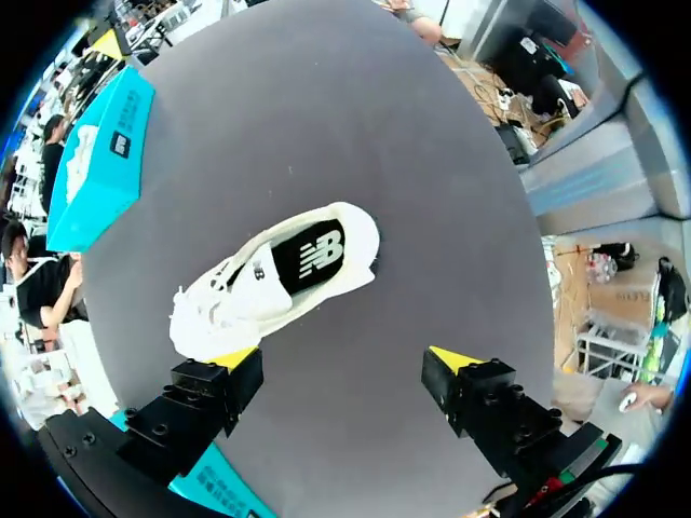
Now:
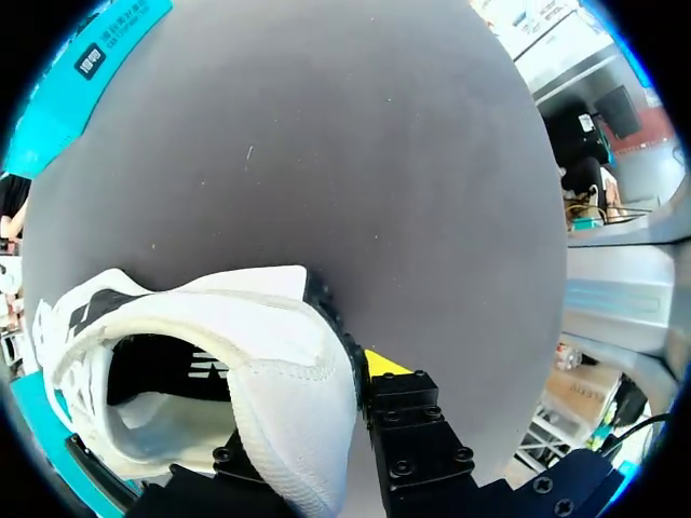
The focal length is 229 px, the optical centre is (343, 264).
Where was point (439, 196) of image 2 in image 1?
[395, 157]
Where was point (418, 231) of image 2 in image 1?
[390, 178]
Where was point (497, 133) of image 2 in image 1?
[421, 105]
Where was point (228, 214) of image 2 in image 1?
[291, 201]
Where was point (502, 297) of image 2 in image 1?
[460, 197]
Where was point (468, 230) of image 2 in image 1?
[419, 168]
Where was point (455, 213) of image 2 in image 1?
[407, 162]
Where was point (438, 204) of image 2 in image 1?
[396, 161]
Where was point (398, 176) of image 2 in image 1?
[370, 155]
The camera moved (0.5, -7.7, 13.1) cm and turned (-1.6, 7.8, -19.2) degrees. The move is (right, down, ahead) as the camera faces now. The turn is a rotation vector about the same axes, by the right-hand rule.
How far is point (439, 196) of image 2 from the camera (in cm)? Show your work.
Match in image 1: (395, 157)
Lens distortion: too large to triangulate
Depth ≈ 15.5 cm
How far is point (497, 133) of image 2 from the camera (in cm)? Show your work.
Match in image 1: (421, 105)
Lens distortion: too large to triangulate
Depth ≈ 16.5 cm
